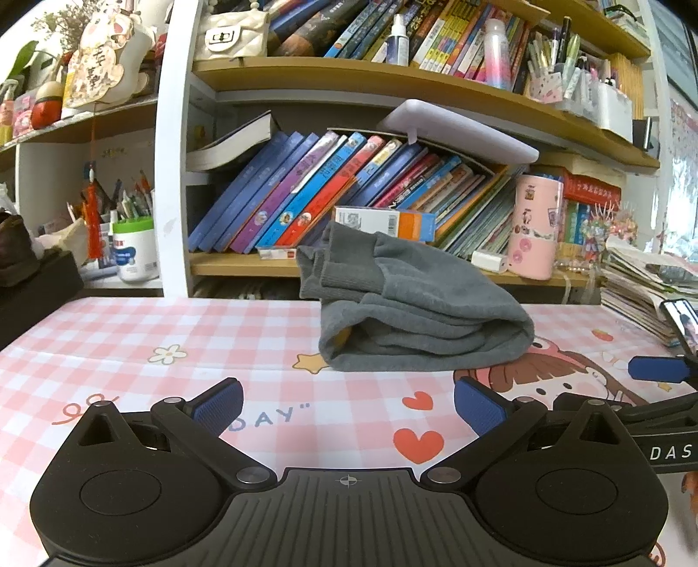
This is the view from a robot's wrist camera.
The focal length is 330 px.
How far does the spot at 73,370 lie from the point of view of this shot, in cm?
21.7 centimetres

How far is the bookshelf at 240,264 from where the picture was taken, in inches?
16.9 inches

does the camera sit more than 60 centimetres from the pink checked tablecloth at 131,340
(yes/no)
No

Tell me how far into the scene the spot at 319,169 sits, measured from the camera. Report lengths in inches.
17.7 inches

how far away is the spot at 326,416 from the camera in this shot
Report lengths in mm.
216 millimetres

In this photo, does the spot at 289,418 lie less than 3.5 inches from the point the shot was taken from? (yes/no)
No

